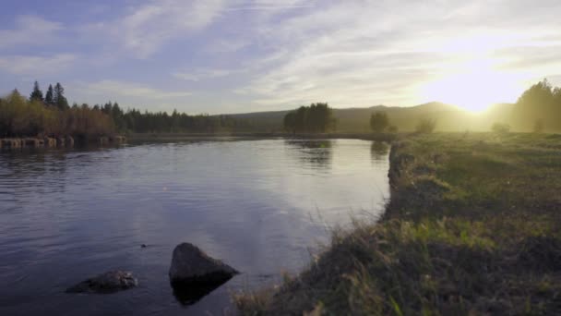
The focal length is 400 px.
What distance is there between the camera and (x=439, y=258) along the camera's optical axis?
21.0 ft

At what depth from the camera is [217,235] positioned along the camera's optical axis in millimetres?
15117

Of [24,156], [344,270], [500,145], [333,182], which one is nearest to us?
[344,270]

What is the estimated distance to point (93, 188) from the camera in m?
26.0

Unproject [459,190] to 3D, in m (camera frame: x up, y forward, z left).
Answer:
(-1.12, 13.65, -6.13)

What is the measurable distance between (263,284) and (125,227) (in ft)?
27.0

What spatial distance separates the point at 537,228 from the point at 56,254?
13326 millimetres

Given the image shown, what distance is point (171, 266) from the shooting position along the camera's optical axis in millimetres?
11000

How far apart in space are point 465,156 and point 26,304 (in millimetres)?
23675

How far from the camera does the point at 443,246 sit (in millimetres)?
6805

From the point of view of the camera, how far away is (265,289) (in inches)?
298

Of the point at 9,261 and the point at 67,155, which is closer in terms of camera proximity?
the point at 9,261

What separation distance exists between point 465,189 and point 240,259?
811 cm

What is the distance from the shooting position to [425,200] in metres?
12.5

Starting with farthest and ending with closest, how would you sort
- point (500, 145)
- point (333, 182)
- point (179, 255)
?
point (500, 145) > point (333, 182) > point (179, 255)

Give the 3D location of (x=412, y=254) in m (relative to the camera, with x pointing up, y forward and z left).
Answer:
(-1.59, 6.61, -2.19)

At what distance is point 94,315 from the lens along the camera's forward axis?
28.9 feet

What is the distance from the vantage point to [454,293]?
5629mm

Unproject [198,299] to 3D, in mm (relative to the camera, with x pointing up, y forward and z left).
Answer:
(-3454, 9750, 1991)

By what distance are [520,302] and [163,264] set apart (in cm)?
955

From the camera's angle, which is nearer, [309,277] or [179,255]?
[309,277]

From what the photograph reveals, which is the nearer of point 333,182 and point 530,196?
point 530,196

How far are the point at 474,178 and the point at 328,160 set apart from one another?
30.7m
